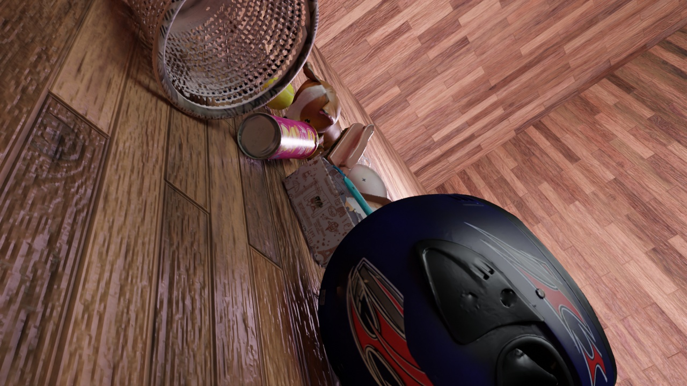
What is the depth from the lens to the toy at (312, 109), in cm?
97.5
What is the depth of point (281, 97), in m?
0.967
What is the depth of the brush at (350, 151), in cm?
106.5
